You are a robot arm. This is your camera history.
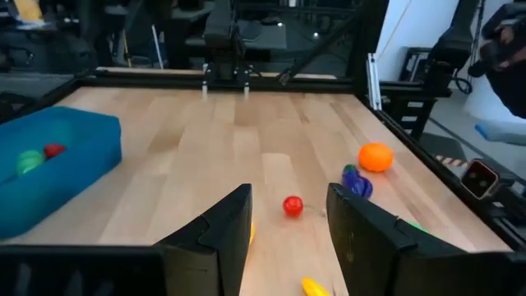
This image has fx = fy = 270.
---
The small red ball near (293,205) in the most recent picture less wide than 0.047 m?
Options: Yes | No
Yes
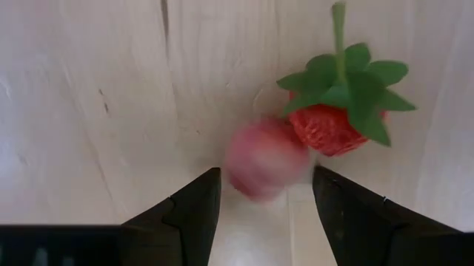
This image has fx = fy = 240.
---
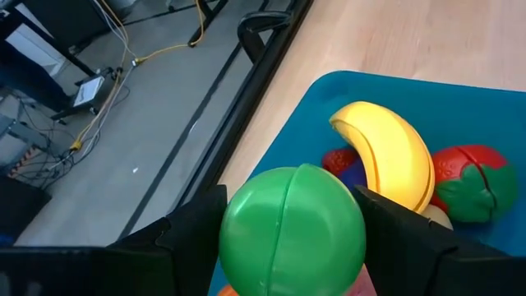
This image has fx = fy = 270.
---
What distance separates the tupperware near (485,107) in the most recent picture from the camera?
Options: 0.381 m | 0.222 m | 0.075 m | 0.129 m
0.129 m
